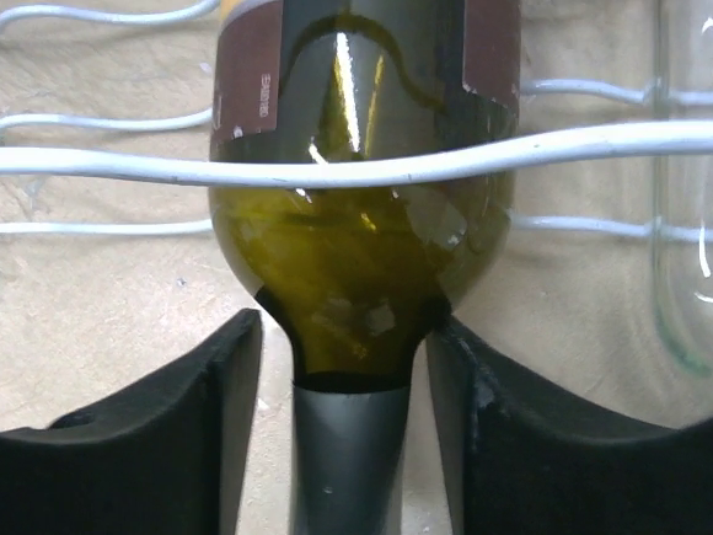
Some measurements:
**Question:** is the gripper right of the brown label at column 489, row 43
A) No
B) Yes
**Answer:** A

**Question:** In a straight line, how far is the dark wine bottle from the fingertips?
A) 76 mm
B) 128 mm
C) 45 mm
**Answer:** A

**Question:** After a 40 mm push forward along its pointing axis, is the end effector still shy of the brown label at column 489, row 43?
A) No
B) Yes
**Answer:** A

